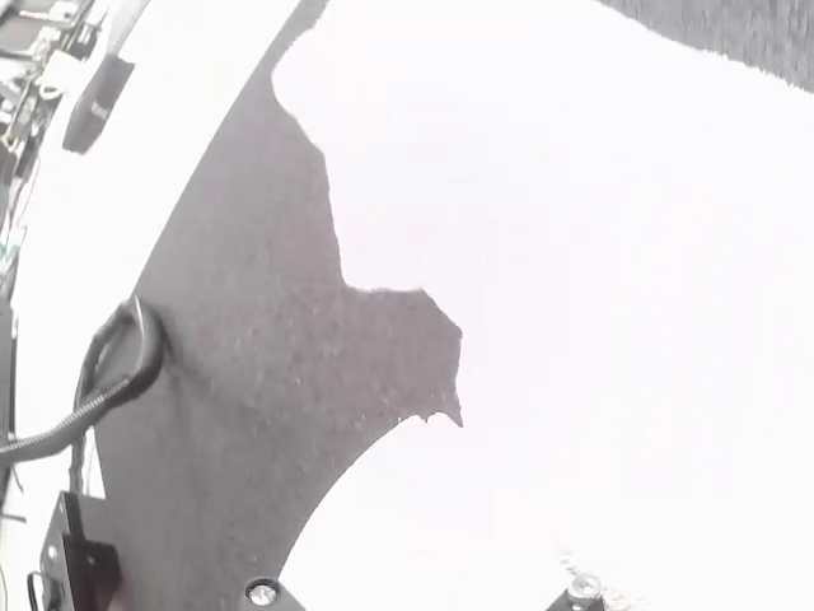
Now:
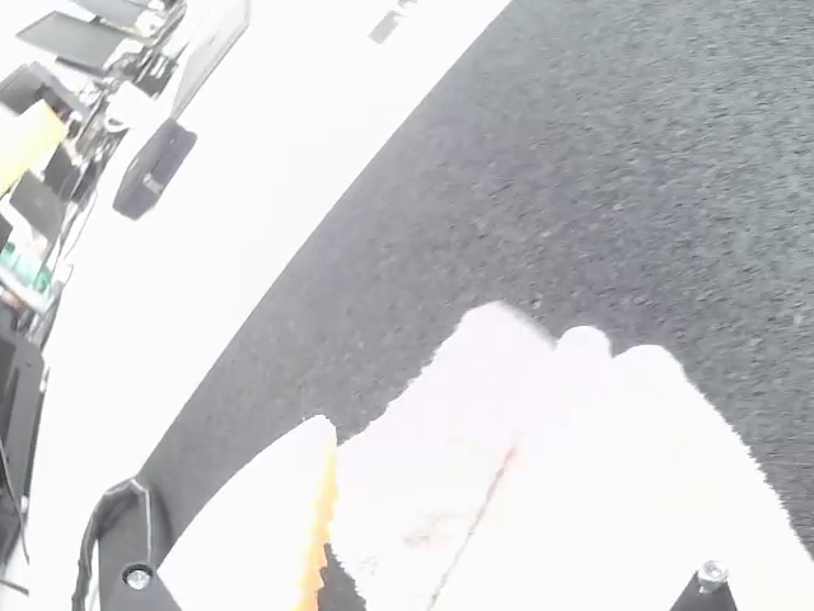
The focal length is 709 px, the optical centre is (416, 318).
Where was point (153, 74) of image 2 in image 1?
[80, 41]
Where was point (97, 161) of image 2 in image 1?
[34, 135]
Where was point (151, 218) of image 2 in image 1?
[102, 139]
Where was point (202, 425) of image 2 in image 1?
[180, 232]
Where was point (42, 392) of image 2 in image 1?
[14, 338]
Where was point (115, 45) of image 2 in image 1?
[35, 33]
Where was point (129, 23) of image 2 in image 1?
[44, 10]
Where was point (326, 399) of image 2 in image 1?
[288, 143]
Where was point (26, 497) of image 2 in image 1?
[11, 437]
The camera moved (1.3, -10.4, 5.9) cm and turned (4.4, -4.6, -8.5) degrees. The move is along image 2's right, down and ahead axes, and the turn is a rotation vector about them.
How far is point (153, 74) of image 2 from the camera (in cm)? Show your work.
In image 1: (80, 41)
Lens distortion: too large to triangulate
Depth ~ 150.2 cm
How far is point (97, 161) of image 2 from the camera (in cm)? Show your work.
In image 1: (34, 135)
Lens distortion: too large to triangulate
Depth ~ 179.2 cm
